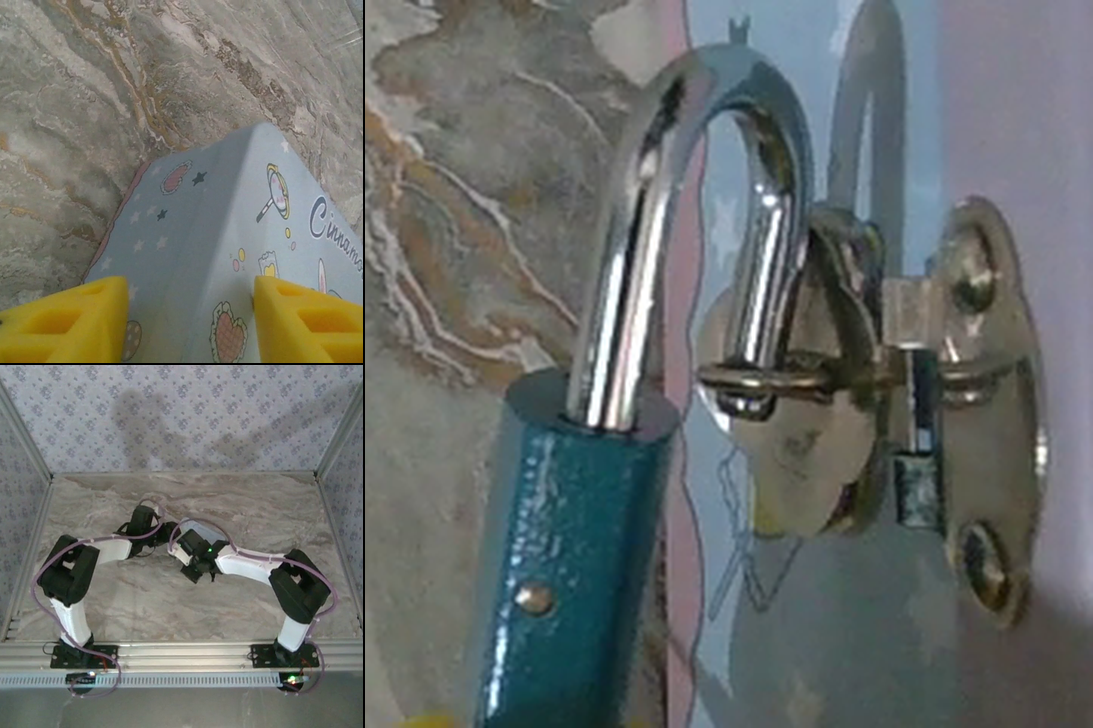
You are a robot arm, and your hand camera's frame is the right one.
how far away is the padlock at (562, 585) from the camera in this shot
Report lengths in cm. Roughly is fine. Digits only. 7
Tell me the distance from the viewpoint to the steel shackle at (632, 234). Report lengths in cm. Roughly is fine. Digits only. 7
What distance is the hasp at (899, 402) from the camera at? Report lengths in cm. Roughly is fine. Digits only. 7
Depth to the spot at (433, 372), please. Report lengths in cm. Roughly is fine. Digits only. 12
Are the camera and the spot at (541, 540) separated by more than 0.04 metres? Yes.
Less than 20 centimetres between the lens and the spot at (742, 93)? Yes.
